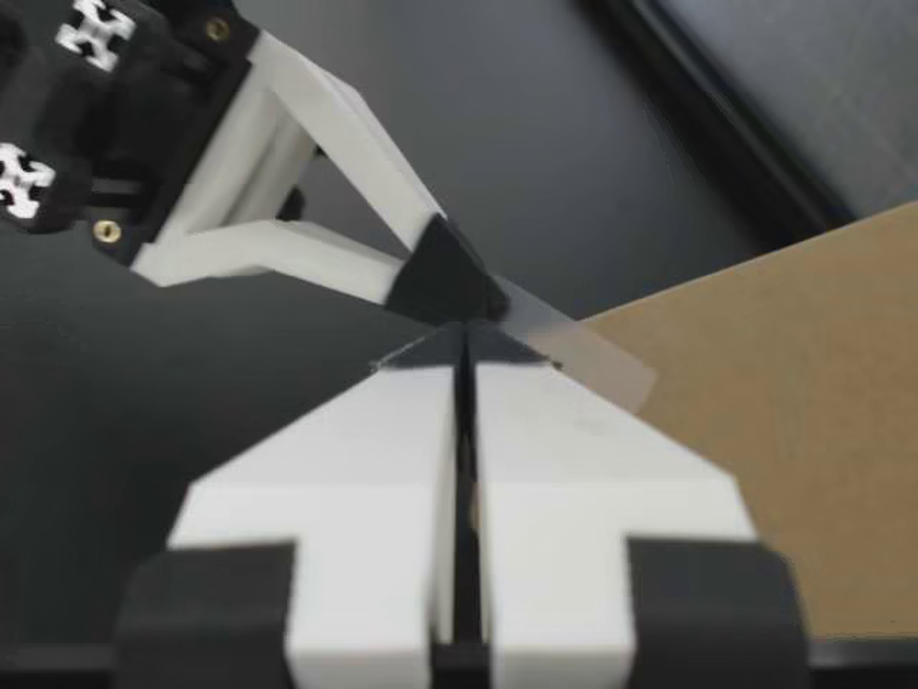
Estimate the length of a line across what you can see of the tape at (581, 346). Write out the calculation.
Real span ~ 4.2 cm
Opposite edges: (509, 308), (649, 396)
Span in pixels = sqrt((649 - 509)**2 + (396 - 308)**2) = 165 px
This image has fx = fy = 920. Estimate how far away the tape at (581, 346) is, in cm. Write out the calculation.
Depth = focal length * real span / span in pixels = 920 * 4.2 / 165 = 23.4 cm
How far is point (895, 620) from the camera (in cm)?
20.8
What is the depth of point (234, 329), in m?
0.378
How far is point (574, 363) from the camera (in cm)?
23.1
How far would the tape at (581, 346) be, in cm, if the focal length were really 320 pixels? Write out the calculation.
Depth = focal length * real span / span in pixels = 320 * 4.2 / 165 = 8.1 cm
